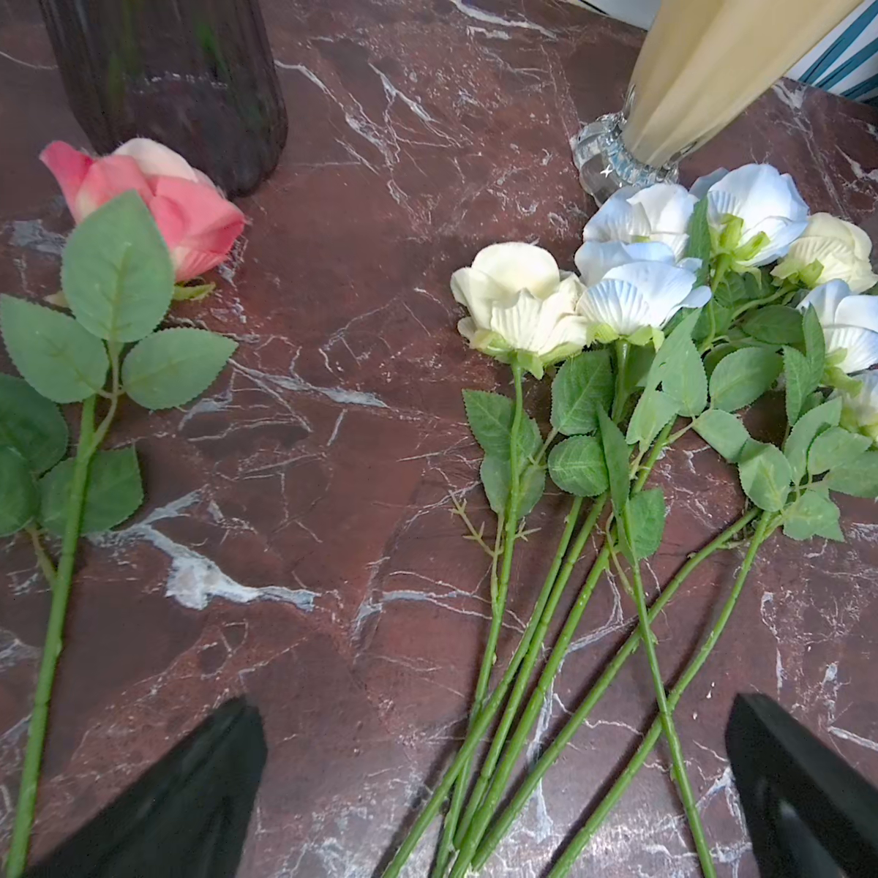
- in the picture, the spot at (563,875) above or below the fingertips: below
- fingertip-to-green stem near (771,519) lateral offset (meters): 0.191 to the right
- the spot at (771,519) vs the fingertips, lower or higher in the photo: higher
